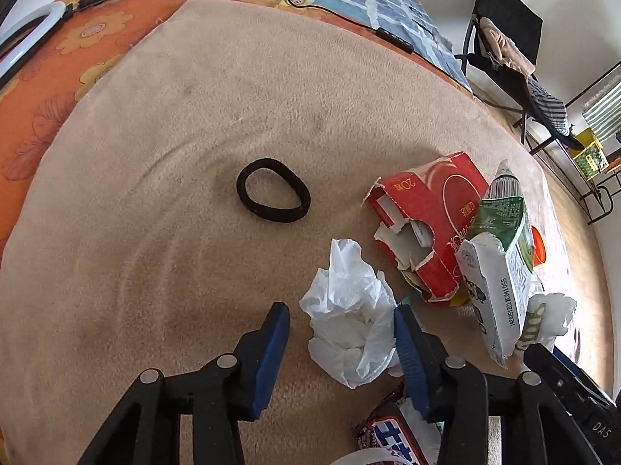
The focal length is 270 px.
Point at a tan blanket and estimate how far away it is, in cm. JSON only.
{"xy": [163, 163], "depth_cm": 12.2}
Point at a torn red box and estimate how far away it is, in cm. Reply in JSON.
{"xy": [430, 224], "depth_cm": 15.5}
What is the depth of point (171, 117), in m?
0.132
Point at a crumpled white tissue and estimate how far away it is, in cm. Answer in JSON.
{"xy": [350, 316], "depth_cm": 10.6}
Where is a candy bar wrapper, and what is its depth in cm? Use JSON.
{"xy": [392, 459], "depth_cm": 9.5}
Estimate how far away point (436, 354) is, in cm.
7.9
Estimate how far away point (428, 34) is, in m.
0.543
